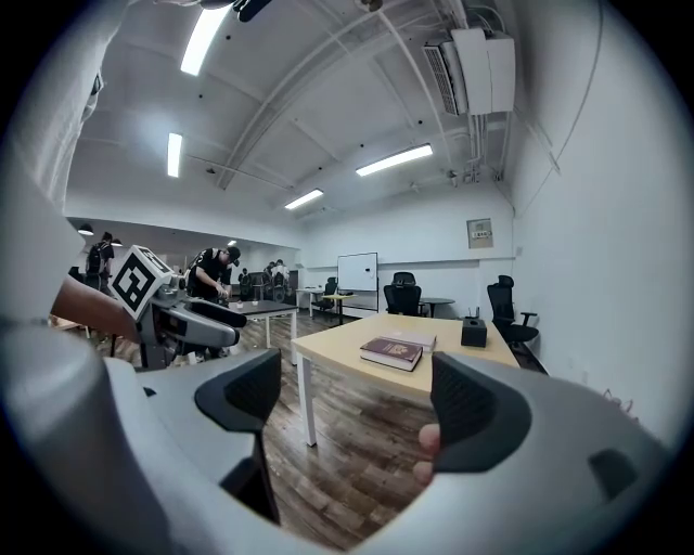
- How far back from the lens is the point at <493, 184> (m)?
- 2.35 metres
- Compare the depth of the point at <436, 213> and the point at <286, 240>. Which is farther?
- the point at <286, 240>
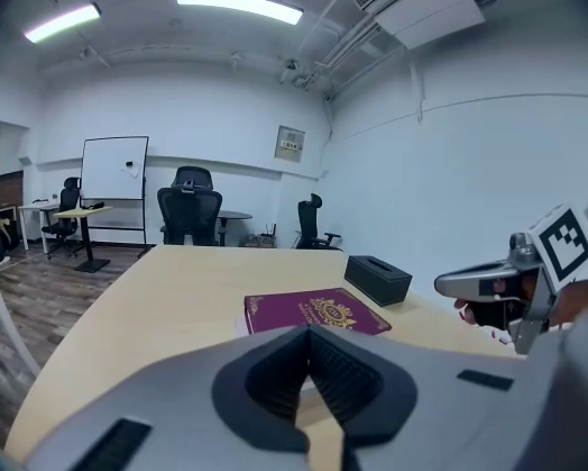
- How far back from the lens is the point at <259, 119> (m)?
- 2.41 metres
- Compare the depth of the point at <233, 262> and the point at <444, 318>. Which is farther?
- the point at <233, 262>
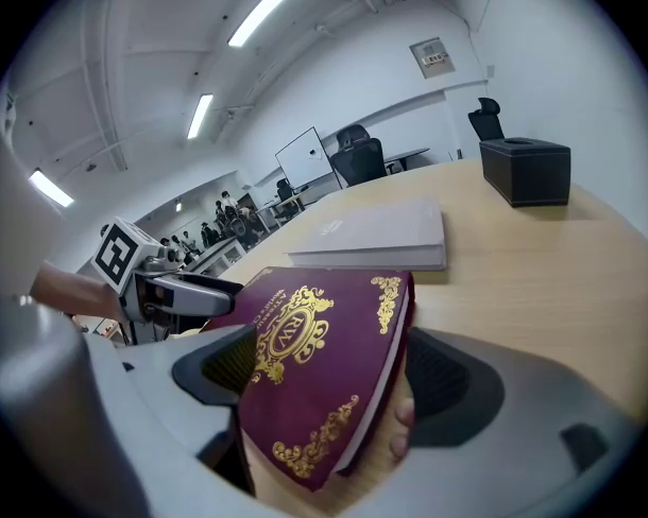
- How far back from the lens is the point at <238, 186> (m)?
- 4.55 metres
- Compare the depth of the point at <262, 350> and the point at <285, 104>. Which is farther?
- the point at <285, 104>
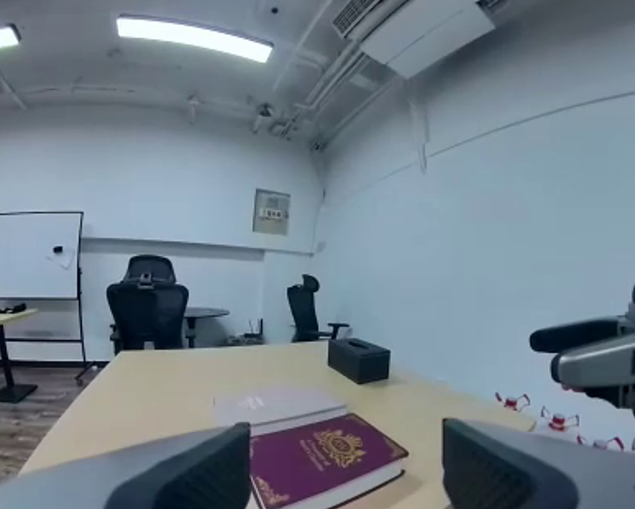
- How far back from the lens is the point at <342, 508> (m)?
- 0.21 metres
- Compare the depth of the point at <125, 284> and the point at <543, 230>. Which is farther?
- the point at <125, 284>
